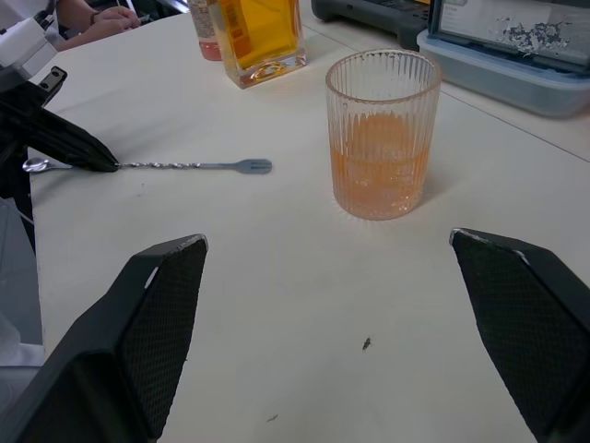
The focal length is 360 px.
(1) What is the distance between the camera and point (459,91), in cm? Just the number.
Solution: 35.8
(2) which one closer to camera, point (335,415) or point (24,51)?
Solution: point (335,415)
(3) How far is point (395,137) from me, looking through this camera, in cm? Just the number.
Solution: 20.7
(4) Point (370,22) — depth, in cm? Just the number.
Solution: 45.5
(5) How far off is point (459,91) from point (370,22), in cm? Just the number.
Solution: 17.1
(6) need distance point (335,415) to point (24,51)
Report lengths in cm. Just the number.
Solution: 29.7
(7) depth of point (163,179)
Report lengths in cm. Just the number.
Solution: 30.9
